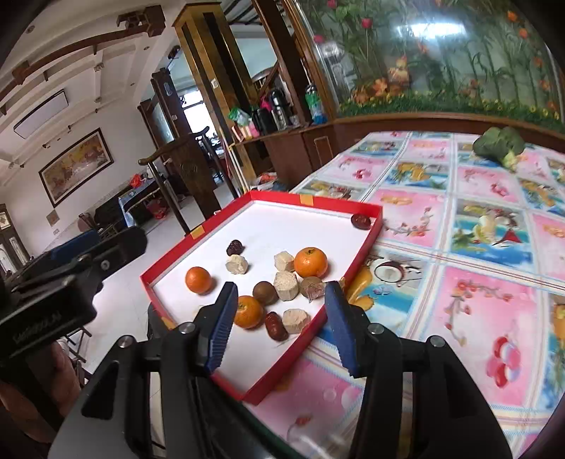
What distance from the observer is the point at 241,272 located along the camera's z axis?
262 millimetres

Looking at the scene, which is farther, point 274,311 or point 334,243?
point 334,243

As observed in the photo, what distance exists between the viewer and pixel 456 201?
0.807ft

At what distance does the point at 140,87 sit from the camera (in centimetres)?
296.8

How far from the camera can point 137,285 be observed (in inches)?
72.59

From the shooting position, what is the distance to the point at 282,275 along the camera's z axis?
8.66 inches

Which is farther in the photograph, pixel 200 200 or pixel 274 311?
pixel 200 200

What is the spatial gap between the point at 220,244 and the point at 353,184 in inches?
10.49

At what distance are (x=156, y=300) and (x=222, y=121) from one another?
2.192 meters

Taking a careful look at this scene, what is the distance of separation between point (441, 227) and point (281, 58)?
167.6 centimetres

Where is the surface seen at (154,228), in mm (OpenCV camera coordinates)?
(-2102, -65, 3210)

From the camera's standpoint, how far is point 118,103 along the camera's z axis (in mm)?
3166

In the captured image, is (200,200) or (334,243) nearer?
(334,243)

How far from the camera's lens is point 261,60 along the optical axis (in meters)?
3.869

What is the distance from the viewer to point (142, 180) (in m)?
3.204

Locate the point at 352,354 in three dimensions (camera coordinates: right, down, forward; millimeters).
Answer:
(26, 43, 66)

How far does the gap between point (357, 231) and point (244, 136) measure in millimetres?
1924

